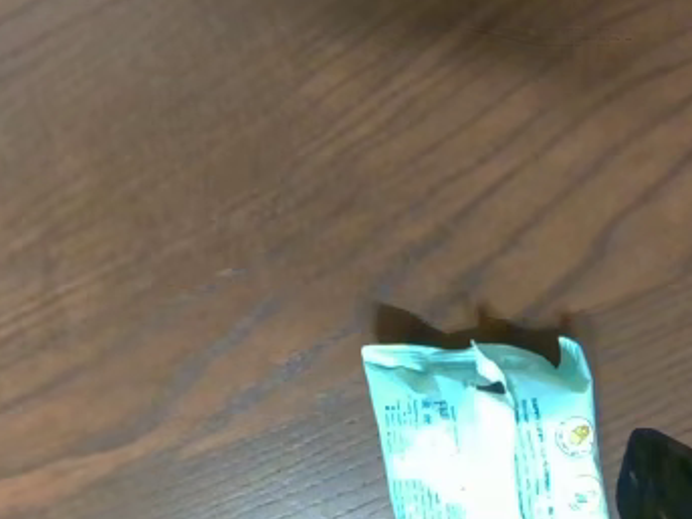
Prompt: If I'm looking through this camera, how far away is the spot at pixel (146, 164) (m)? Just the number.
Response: 0.276

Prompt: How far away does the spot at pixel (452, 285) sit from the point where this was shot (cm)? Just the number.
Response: 25.3

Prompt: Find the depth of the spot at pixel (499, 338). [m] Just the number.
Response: 0.250

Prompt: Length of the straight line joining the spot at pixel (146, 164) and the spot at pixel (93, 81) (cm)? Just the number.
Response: 4.7

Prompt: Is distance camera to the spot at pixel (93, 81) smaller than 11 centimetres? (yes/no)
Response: No

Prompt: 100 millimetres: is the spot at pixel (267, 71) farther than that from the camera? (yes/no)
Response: Yes

